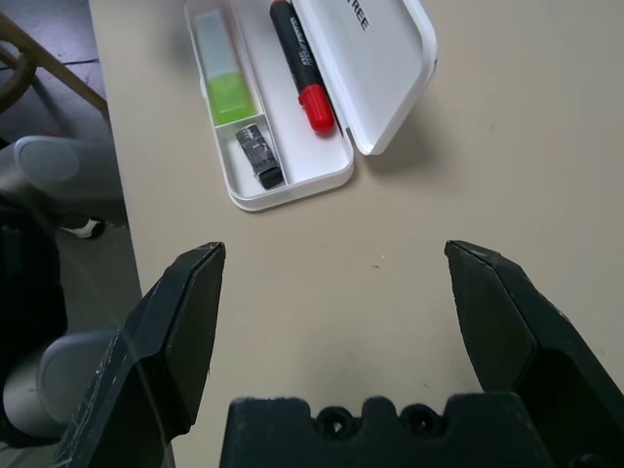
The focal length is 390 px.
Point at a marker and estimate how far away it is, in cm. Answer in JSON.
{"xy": [313, 95], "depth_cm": 26.6}
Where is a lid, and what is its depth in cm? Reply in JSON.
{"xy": [373, 46], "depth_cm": 22.6}
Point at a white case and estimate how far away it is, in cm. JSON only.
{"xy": [377, 67], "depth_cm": 22.3}
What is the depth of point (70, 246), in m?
1.061
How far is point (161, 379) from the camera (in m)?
0.078
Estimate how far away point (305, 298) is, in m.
0.230
